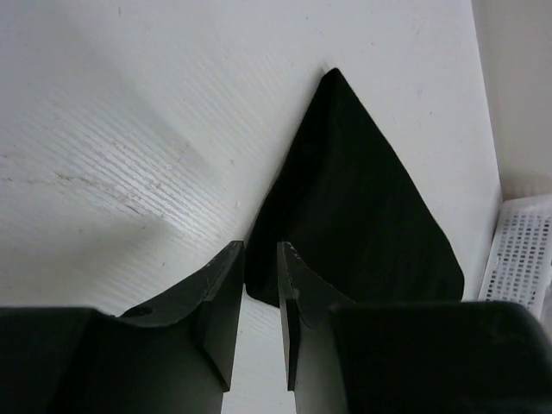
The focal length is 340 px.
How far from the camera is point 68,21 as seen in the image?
12.4cm

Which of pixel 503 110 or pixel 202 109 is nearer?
pixel 202 109

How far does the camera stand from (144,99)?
0.148 meters

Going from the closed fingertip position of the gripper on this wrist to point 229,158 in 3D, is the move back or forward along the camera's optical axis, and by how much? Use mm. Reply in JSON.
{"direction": "forward", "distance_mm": 37}

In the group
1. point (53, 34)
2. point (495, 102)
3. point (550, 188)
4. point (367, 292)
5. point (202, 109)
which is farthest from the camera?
point (550, 188)

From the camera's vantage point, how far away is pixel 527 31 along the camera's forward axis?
483 mm

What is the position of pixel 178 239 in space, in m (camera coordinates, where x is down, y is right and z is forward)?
(0.014, -0.046, 0.169)

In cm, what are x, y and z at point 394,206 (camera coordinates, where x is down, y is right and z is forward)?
(-0.5, 12.1, 32.4)

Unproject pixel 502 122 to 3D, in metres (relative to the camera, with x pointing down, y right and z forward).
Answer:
(-0.168, 0.441, 0.629)

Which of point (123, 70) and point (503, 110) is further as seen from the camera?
point (503, 110)

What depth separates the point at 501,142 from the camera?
26.36 inches

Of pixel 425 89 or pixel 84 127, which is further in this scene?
pixel 425 89

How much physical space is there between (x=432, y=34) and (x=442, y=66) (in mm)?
49

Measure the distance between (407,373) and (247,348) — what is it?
0.657ft

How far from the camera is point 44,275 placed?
0.420 ft

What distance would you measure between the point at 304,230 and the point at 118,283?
12.0 cm

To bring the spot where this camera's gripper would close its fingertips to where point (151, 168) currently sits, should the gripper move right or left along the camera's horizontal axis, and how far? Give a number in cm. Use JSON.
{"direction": "left", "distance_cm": 5.0}

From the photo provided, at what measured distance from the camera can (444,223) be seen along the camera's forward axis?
47.5 centimetres

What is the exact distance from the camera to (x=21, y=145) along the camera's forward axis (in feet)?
0.388

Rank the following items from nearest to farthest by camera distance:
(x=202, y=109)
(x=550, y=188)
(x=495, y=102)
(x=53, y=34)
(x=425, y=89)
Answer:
(x=53, y=34) < (x=202, y=109) < (x=425, y=89) < (x=495, y=102) < (x=550, y=188)

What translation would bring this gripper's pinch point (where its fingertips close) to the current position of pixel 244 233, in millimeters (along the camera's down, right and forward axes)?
(-4, -10, 51)

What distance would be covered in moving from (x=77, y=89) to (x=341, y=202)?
185 millimetres

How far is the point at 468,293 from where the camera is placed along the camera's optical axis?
63.4 cm

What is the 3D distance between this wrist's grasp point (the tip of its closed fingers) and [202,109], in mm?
77

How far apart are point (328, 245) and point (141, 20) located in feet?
0.594

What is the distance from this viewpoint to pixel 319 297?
0.083 meters

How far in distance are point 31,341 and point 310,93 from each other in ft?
0.738
